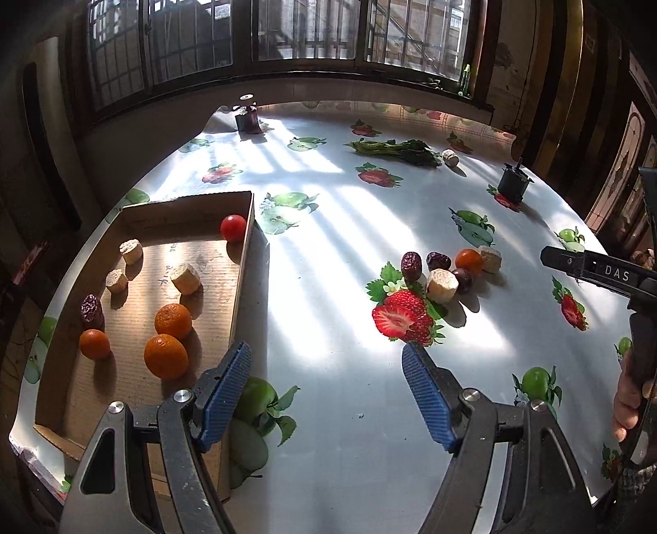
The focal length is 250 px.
**Between the shallow brown cardboard box @ [136, 287] and the spot at [504, 278], which is nearer the lens?
(1) the spot at [504, 278]
(2) the shallow brown cardboard box @ [136, 287]**
(2) the shallow brown cardboard box @ [136, 287]

**How far away from the viewer does the spot at [165, 352] sit?
(1) 0.277 metres
(2) 0.082 metres
(3) 0.150 metres**
(3) 0.150 metres

**What's farther from the viewpoint: the spot at [279, 242] or the spot at [499, 195]?
(1) the spot at [499, 195]
(2) the spot at [279, 242]**
(1) the spot at [499, 195]

**Camera-to-spot at [527, 162] range?
(1) 2.678 metres
(2) 1.016 metres
(3) 1.649 metres**
(2) 1.016 metres

